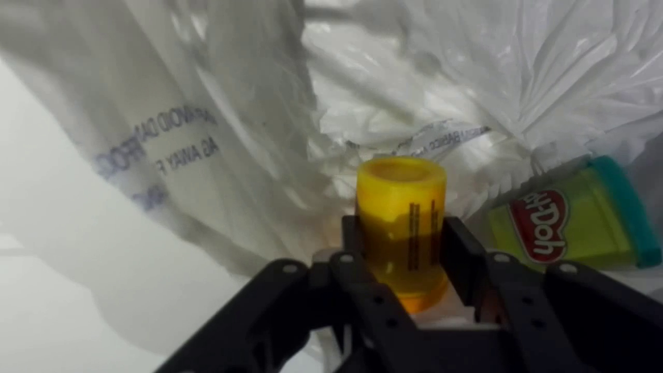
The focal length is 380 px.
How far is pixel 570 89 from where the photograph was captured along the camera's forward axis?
169 mm

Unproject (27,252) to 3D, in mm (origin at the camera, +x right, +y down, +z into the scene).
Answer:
(-198, 41, 246)

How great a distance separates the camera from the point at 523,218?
17.0cm

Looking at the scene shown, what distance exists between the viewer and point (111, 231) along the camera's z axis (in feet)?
0.763

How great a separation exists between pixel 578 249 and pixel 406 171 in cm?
7.7

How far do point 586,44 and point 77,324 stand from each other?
355 millimetres

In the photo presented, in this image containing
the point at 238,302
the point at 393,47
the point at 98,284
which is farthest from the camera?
the point at 98,284

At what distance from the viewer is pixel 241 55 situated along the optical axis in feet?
0.533

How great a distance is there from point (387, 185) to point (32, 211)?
21.8 centimetres

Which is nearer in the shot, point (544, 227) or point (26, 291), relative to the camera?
point (544, 227)

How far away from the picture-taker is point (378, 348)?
0.079 metres

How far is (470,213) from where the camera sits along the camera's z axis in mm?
189

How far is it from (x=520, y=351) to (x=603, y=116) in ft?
0.466

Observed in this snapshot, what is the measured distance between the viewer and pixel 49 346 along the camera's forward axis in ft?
0.972

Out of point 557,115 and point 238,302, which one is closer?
point 238,302

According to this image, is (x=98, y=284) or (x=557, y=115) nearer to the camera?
(x=557, y=115)

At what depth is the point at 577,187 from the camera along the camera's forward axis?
16.3cm

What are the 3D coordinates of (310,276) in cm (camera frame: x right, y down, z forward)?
(-0.7, 2.8, 12.2)

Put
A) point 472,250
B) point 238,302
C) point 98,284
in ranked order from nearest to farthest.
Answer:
1. point 238,302
2. point 472,250
3. point 98,284

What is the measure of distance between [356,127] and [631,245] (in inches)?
4.68

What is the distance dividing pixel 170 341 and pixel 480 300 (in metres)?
0.243

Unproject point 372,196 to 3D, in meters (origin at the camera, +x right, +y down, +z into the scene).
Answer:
(0.016, 0.003, 0.152)

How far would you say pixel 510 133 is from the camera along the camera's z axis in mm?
175
